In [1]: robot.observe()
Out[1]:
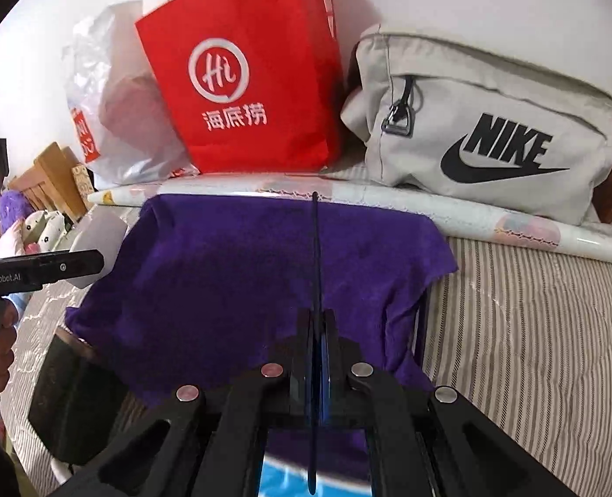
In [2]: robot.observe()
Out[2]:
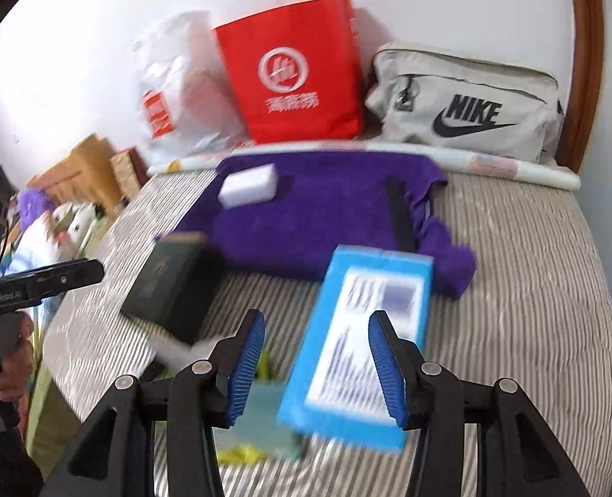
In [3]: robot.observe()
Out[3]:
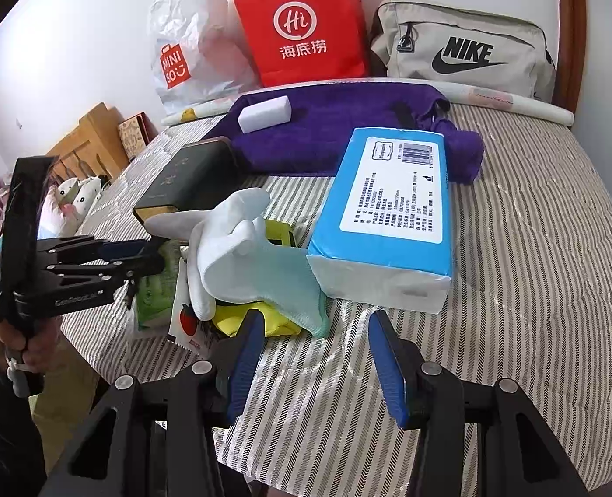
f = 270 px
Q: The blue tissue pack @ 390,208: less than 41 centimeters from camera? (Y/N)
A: Y
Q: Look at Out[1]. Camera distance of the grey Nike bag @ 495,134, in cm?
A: approximately 18.6 centimeters
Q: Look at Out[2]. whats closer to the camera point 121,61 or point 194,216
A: point 194,216
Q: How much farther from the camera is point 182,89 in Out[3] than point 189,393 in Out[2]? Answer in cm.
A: 41.8 centimeters
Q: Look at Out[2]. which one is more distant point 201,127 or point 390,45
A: point 201,127
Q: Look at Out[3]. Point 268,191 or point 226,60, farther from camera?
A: point 226,60
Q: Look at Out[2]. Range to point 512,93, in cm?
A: approximately 27.4 centimeters
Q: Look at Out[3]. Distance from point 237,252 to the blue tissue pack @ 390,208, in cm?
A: approximately 10.0 centimeters
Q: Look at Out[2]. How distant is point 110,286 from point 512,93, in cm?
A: approximately 72.8 centimeters
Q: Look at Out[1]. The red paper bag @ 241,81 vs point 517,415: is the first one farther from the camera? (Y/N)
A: Y
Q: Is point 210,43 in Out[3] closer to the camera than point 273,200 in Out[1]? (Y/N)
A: N
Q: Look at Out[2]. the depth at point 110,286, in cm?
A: approximately 36.8 centimeters
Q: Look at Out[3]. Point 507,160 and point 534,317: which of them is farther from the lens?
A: point 507,160
